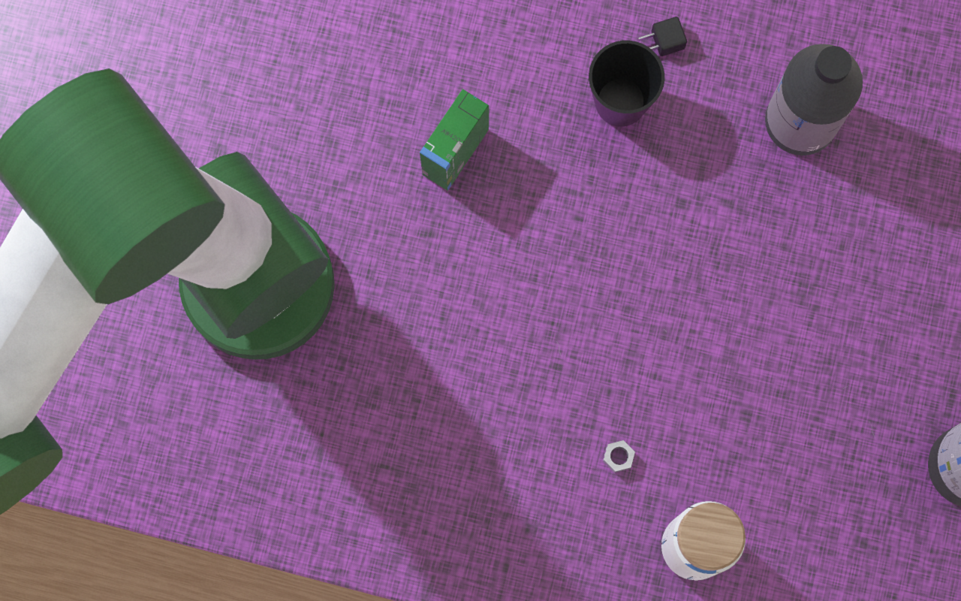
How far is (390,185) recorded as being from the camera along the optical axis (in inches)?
72.86

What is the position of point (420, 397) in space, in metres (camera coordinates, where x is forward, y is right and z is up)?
(1.813, -0.056, -0.090)

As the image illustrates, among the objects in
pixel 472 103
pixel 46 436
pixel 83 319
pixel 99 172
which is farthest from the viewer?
pixel 472 103

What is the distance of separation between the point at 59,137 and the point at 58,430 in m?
0.592

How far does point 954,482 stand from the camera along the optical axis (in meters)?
1.726

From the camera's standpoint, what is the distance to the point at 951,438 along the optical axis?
172.3 cm

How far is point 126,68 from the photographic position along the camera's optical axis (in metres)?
1.873

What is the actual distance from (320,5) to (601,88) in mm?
283

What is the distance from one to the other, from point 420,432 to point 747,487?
305mm

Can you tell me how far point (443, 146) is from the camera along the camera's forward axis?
177.2 centimetres

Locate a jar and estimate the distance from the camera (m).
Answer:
(703, 541), 1.648 m

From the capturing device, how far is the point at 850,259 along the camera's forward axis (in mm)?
1836

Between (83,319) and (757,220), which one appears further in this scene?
(757,220)

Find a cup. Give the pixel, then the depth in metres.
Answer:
(625,81), 1.865 metres

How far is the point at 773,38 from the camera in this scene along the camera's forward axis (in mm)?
1877

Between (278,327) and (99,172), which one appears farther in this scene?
(278,327)

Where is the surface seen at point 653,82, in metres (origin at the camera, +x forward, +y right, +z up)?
(1.818, 0.161, 0.203)

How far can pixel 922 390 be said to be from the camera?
5.948 ft

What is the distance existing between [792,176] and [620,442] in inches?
11.99
